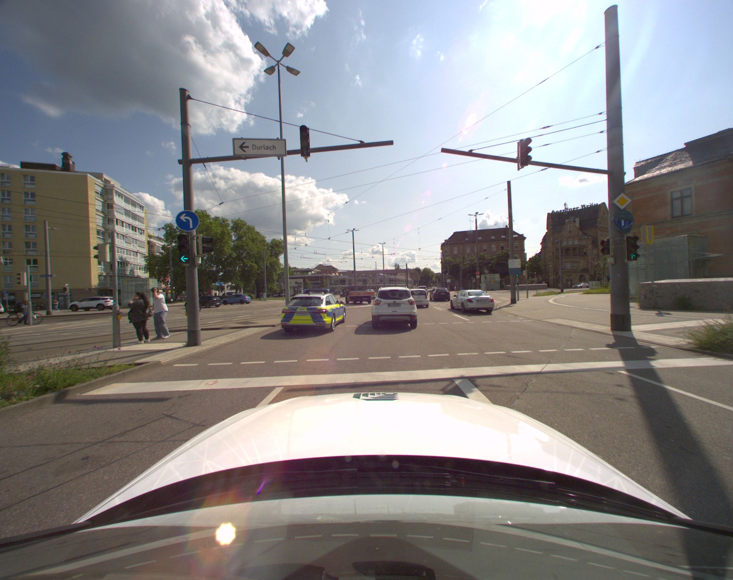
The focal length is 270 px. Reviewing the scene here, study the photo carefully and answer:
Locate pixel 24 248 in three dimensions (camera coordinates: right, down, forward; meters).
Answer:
(-56.62, -6.43, 44.76)

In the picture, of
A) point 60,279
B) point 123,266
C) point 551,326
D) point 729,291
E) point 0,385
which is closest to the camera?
point 0,385

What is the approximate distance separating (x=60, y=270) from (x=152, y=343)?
5872cm

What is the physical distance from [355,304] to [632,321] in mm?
20799

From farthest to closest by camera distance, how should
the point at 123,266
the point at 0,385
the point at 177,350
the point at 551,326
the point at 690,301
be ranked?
1. the point at 123,266
2. the point at 690,301
3. the point at 551,326
4. the point at 177,350
5. the point at 0,385

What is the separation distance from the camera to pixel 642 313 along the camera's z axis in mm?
12549

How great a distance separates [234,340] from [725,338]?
12.4 meters

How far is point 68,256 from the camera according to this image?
46.4 m

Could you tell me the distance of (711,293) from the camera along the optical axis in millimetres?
12291

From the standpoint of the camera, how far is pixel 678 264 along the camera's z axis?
61.0ft

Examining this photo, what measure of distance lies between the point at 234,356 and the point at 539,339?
8.45 m

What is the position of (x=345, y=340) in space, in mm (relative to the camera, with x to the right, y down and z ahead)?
(-788, 1570, 8355)

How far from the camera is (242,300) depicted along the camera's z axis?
3794cm

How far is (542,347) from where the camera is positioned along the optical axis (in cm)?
699

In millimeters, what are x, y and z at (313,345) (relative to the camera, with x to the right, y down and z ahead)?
(-1627, 1579, 7712)

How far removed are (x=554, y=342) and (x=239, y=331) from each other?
1064 cm

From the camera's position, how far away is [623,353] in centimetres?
625

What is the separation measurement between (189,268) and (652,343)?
74.0 m

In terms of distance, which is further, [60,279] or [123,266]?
[123,266]

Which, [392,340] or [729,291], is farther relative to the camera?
[729,291]

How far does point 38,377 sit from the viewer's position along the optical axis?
185 inches

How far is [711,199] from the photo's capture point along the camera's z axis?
2311cm

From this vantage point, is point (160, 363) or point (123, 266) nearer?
point (160, 363)
